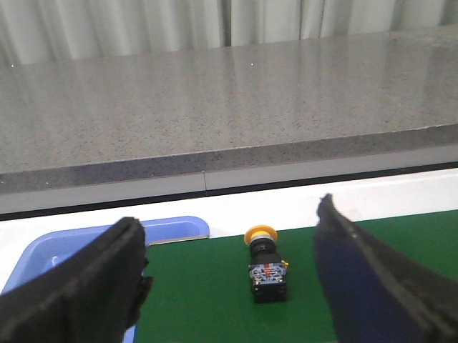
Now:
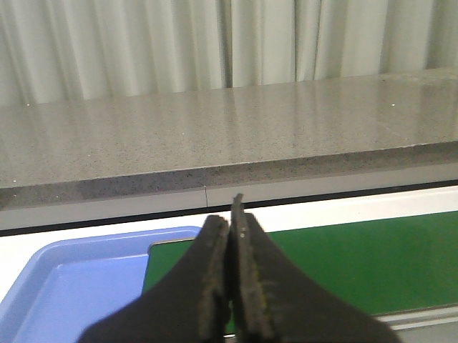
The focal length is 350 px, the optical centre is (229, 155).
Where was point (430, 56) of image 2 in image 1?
[445, 10]
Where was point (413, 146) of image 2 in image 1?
[426, 128]
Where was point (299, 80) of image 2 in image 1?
[304, 38]
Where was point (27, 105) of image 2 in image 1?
[11, 66]
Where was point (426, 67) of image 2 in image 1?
[441, 23]
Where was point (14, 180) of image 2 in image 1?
[0, 165]
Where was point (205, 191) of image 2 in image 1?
[203, 175]
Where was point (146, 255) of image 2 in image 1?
hidden
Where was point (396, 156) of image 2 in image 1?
[408, 139]
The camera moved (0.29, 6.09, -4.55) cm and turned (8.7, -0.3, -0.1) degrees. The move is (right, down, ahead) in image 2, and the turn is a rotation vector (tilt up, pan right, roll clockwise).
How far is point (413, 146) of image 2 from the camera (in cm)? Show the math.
In image 1: (426, 128)
Lens distortion: small
With the camera's turn undone = (426, 128) rotated by (-8.7, 0.3, 0.1) degrees = (428, 182)
Shift in y = 182 − 146 = 36 px
Pixels from centre = 182 − 155 = 27 px
Depth = (focal length × move down − pixels from centre × move ahead) / shift = (350 × 6.09 − 27 × (-4.55)) / 36 = (2131.5 − (-122.85)) / 36 = 2254.35 / 36 = 62.6 cm
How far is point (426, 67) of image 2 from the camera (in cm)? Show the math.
In image 1: (441, 23)
Lens distortion: small
With the camera's turn undone = (441, 23) rotated by (-8.7, 0.3, 0.1) degrees = (434, 81)
Shift in y = 81 − 67 = 14 px
Pixels from centre = 81 − 155 = -74 px
Depth = (focal length × move down − pixels from centre × move ahead) / shift = (350 × 6.09 − (-74) × (-4.55)) / 14 = (2131.5 − 336.7) / 14 = 1794.8 / 14 = 128.2 cm
